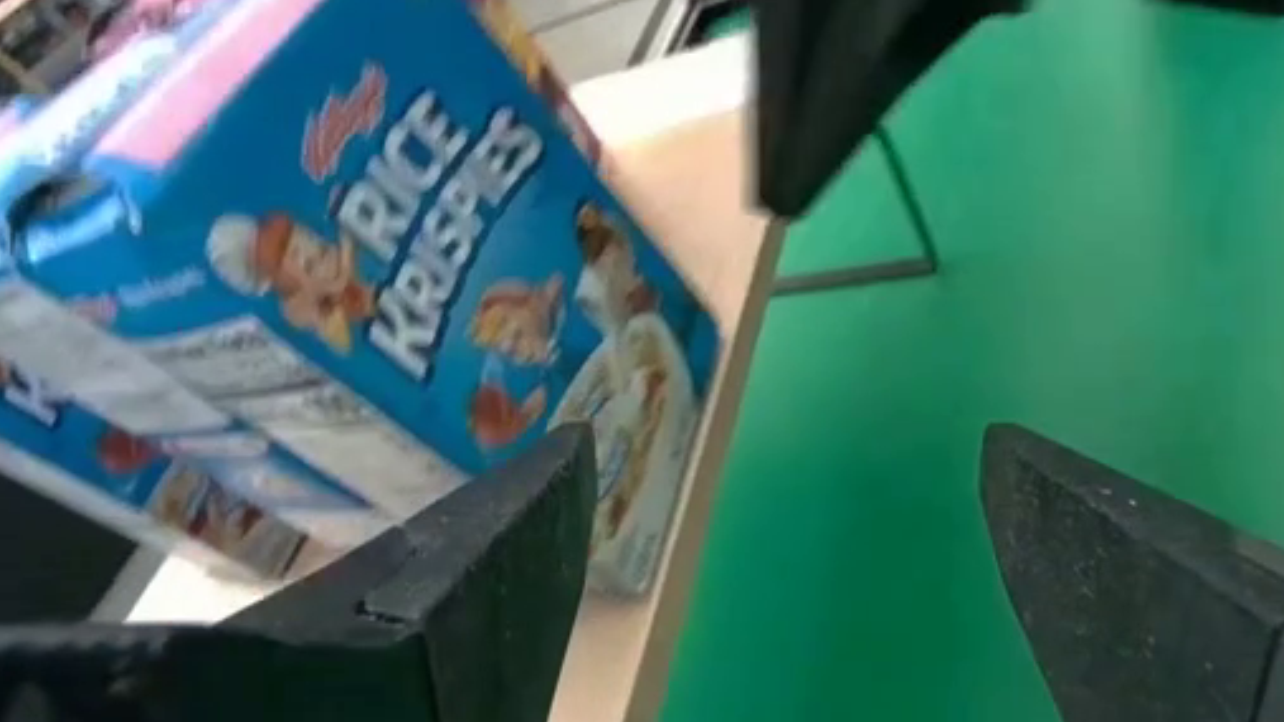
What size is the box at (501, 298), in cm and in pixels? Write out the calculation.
True span: about 12.1 cm
Opposite edges: (165, 72), (693, 427)
Apparent span = sqrt((693 - 165)^2 + (427 - 72)^2) = 636 px
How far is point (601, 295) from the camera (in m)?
0.171
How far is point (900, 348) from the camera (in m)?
0.379
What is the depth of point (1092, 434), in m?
0.310
